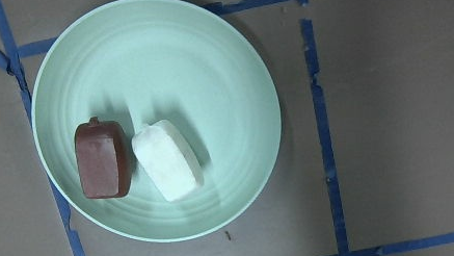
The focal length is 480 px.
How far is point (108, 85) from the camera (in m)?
0.399
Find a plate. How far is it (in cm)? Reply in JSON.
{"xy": [143, 60], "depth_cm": 39.4}
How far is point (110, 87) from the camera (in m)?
0.399
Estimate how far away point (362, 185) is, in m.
0.432
